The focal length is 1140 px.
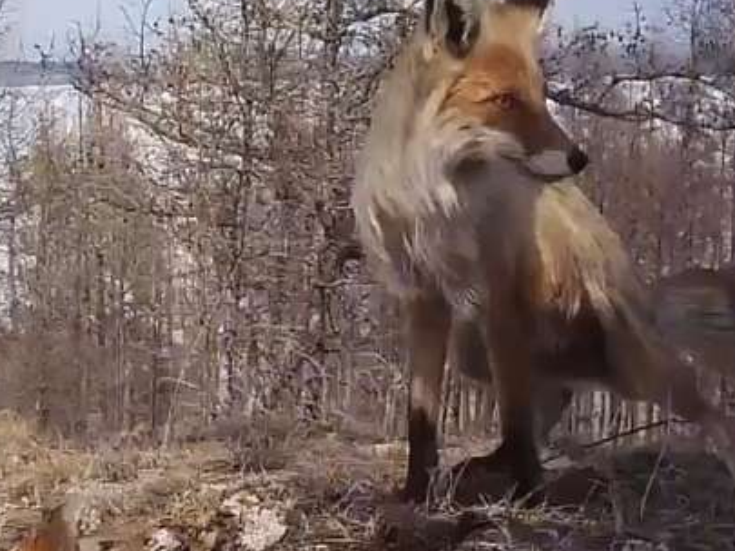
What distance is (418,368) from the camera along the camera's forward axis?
3.68 metres

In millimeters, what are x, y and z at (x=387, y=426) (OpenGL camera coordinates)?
(117, -874, -6604)

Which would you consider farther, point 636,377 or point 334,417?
point 334,417

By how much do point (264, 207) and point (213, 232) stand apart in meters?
0.42

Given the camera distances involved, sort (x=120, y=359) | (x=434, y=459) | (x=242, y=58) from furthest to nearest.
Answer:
(x=120, y=359) → (x=242, y=58) → (x=434, y=459)

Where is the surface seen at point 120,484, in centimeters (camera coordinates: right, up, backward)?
(-79, -67, -371)

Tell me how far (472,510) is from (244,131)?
5701mm

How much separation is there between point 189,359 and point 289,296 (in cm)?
85

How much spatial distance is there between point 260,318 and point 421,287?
4.90 meters

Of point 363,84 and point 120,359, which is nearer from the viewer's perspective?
point 363,84

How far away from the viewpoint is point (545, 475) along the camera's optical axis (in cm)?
376

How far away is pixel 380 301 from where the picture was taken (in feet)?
26.8

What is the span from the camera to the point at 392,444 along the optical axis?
4.99 m

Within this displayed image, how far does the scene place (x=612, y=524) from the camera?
2997 mm

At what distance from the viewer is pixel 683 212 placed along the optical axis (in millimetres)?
9105

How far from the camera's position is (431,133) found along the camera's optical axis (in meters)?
3.51

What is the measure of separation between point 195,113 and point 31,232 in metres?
5.97

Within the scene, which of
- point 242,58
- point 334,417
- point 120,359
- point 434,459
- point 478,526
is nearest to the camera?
point 478,526

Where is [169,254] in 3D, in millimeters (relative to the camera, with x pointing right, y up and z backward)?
(-1558, 168, -9066)

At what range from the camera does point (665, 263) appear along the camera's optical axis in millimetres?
8558

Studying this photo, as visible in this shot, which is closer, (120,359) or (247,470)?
(247,470)

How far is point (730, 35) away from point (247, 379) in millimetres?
4809

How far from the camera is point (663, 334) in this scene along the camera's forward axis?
375 centimetres
